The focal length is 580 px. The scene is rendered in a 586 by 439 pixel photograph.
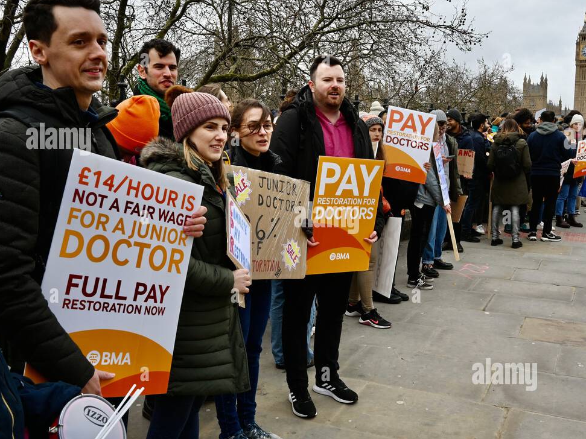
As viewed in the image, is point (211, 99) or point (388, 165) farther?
point (388, 165)

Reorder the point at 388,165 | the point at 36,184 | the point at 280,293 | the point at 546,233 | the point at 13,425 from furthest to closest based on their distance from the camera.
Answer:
1. the point at 546,233
2. the point at 388,165
3. the point at 280,293
4. the point at 36,184
5. the point at 13,425

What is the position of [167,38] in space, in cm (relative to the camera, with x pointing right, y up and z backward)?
(-210, 302, -995)

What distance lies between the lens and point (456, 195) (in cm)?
810

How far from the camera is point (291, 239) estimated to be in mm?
3552

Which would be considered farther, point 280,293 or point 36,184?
point 280,293

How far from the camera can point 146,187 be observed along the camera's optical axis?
7.75 feet

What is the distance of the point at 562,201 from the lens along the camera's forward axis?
11.0m

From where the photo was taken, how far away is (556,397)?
392 centimetres

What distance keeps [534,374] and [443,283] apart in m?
2.90

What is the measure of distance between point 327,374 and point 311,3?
7.96m

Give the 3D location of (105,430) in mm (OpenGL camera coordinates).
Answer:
(-539, -609, -1666)

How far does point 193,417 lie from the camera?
2703 millimetres

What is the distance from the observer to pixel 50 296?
6.82 ft

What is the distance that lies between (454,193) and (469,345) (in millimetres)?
3507

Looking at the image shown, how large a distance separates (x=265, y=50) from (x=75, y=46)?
8.38 metres

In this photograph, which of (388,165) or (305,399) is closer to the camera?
(305,399)

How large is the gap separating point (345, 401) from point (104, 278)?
7.43ft

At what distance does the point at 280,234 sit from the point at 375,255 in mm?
2512

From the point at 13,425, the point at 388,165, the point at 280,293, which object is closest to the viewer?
the point at 13,425

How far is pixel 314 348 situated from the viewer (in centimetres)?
401

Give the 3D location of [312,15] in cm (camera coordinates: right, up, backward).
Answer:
(35, 363, -1040)

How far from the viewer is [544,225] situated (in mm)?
9950
